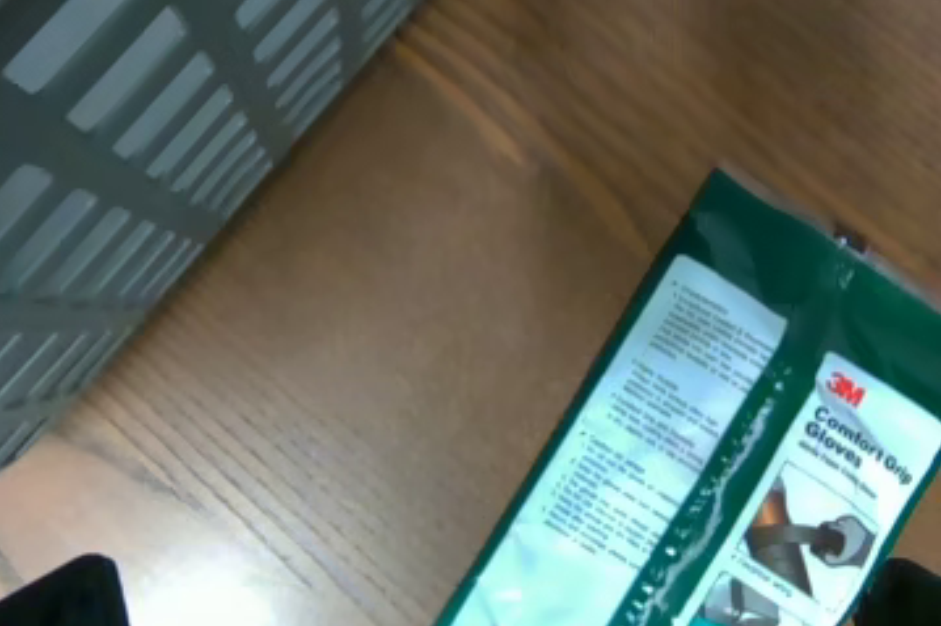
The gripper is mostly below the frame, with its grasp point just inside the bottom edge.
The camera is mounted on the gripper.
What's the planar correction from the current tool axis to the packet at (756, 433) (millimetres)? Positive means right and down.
104, 116
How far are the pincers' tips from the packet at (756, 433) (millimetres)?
255
